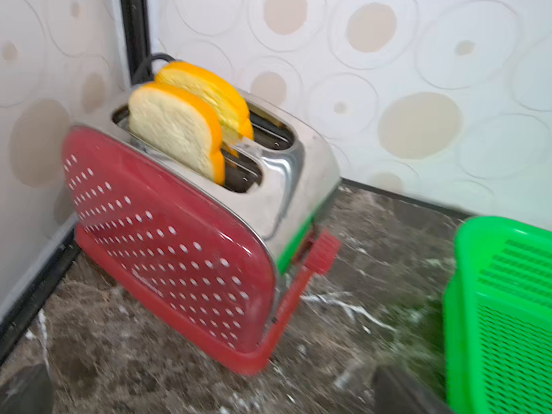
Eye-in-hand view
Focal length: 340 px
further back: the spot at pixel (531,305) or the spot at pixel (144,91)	spot at pixel (531,305)
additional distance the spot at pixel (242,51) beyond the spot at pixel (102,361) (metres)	0.166
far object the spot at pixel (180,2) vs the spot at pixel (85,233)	spot at pixel (180,2)
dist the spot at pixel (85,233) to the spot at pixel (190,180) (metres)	0.204
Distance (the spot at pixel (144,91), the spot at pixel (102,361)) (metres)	0.262
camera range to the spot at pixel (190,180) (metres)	0.251
